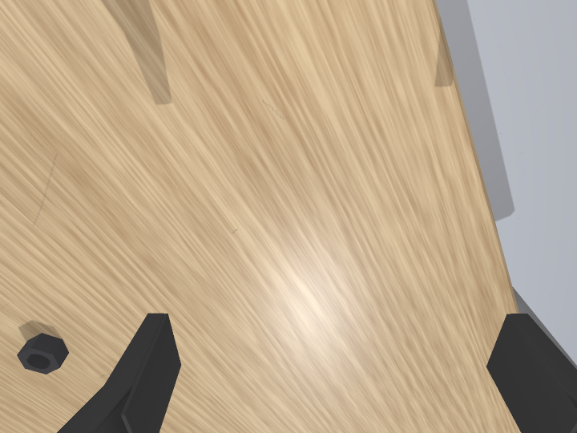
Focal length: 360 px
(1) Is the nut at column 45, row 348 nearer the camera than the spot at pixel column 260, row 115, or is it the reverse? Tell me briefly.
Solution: The spot at pixel column 260, row 115 is closer to the camera.
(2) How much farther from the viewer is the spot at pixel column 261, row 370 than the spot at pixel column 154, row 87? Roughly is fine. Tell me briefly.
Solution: 3in behind.
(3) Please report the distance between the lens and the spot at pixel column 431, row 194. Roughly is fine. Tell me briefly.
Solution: 6in or so.
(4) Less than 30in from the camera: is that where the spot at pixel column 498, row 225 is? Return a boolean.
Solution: false
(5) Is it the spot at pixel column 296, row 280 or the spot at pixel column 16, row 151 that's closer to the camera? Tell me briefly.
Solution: Should be the spot at pixel column 16, row 151.
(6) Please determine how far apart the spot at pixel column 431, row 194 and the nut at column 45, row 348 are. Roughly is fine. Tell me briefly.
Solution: Somewhere around 8in.
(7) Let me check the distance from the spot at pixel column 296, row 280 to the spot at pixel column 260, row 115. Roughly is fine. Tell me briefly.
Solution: Estimated: 3in.
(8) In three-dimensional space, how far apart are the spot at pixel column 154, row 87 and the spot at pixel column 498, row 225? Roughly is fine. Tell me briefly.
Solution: It's about 47in.
